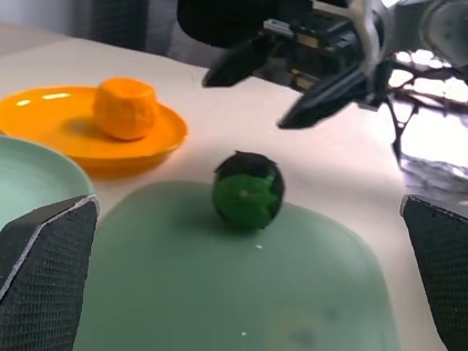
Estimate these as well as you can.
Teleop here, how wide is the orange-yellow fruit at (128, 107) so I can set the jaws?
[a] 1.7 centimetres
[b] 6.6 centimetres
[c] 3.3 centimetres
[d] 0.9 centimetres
[b]
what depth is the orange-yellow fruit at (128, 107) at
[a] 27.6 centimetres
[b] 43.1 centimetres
[b]
